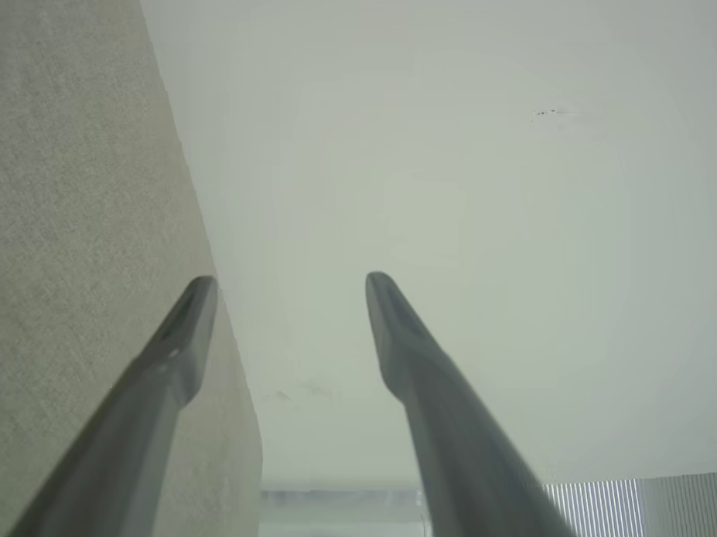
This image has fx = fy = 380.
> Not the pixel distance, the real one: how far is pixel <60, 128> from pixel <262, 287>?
Pixel <60, 128> and pixel <262, 287> are 22.4 inches apart.
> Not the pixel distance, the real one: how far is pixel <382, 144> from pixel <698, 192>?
Pixel <382, 144> and pixel <698, 192> are 22.1 inches apart.
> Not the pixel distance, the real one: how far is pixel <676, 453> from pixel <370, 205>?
Pixel <676, 453> and pixel <370, 205> are 45.1 inches apart.
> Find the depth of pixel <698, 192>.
From the look of it, pixel <698, 192> is 27.6 inches from the camera.
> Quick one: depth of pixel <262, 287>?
Looking through the camera, pixel <262, 287> is about 28.9 inches away.
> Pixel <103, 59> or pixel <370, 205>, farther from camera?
Comparing pixel <370, 205> and pixel <103, 59>, the more distant object is pixel <370, 205>.
